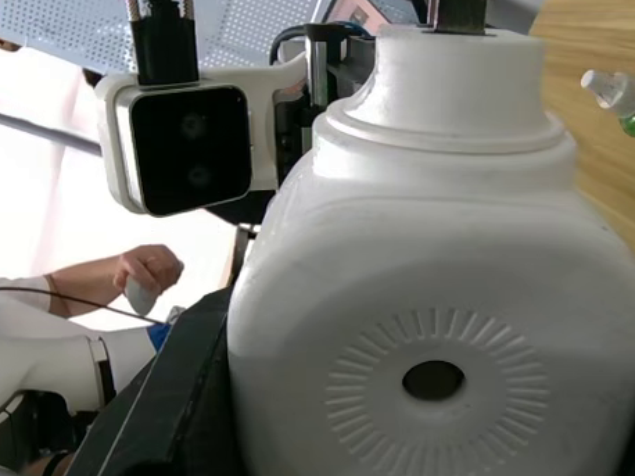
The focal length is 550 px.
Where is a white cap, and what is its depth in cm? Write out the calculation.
Location: (620, 95)
Edges: (604, 108), (622, 73)
Size in the image = sqrt((622 - 604)^2 + (108 - 73)^2) = 39 px
Actual size ≈ 2.7 cm
Distance from the camera = focal length * actual size / size in the image = 550 * 2.7 / 39 = 38.1 cm
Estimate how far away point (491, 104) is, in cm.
6.6
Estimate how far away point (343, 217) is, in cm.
6.4
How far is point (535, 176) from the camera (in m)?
0.067
